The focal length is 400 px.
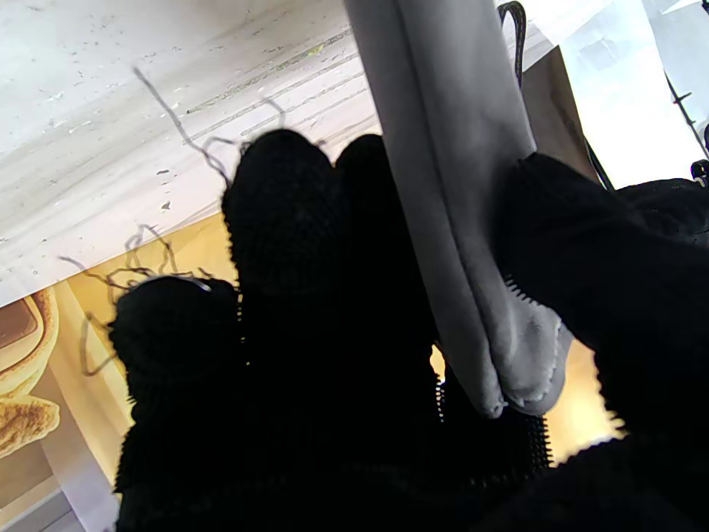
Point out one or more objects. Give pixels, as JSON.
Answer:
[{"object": "grey pouch", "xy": [459, 222]}]

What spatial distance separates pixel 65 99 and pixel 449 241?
0.24m

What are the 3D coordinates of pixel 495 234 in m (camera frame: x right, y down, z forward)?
(0.030, -0.007, 0.082)

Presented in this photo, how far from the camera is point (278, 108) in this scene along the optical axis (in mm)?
376

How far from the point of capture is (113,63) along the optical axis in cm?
21.7

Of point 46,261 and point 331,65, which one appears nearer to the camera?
point 331,65

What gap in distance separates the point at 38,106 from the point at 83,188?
0.374 feet

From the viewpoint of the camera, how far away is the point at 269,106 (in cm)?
36.3

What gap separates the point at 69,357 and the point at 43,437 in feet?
0.27

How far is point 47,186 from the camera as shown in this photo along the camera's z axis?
0.961ft

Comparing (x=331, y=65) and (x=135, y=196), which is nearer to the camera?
(x=331, y=65)

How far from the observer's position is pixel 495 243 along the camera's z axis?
0.272ft

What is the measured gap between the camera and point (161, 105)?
274mm

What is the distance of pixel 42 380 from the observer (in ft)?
1.49

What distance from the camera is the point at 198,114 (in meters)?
0.31

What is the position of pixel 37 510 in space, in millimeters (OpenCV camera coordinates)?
(-305, 236, 407)

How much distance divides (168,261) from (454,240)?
0.54 m

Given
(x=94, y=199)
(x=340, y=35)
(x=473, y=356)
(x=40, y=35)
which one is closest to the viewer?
(x=473, y=356)
